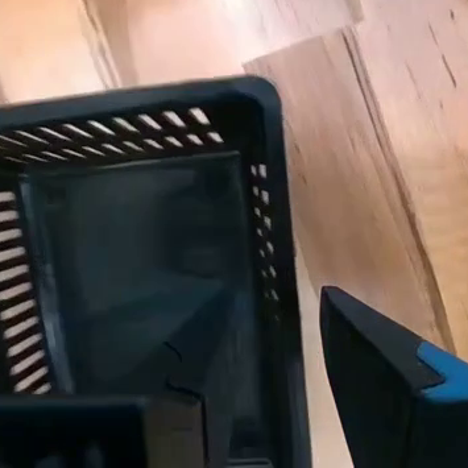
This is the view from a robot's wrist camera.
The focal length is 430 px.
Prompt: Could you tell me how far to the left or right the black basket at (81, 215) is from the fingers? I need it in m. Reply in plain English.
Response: Estimate: 0.071 m to the left.

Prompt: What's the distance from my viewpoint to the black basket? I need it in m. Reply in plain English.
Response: Close to 0.161 m.

